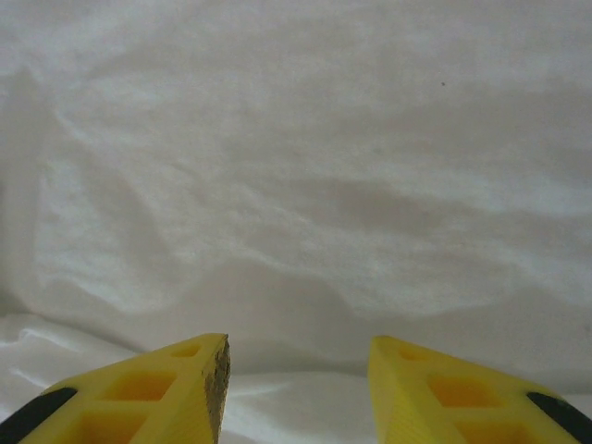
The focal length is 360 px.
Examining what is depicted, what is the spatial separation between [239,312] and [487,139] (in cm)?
10.9

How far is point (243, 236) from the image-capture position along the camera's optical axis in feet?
0.46

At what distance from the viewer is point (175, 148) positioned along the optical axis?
0.451 ft

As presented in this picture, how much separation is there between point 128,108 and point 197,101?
0.03 m

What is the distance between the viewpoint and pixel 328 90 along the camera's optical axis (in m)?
0.12

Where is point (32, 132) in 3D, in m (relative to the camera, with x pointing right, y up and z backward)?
(-0.109, 0.037, -0.150)

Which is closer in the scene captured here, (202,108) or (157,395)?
(157,395)

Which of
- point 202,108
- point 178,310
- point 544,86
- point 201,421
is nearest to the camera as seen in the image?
point 201,421

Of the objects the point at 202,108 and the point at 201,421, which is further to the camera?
the point at 202,108

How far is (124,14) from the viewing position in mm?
131

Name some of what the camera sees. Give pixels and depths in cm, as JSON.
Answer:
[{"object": "t-shirt", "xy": [305, 166], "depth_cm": 12.8}]

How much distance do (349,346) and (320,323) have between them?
14 millimetres

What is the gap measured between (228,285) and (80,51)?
0.11 metres

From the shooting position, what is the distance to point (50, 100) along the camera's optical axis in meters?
0.14

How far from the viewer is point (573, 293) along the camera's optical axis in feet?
0.39

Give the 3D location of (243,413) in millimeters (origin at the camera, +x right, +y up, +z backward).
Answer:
(-22, -83, -156)

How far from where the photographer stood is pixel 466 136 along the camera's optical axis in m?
0.12

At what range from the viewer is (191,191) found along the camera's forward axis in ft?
0.46
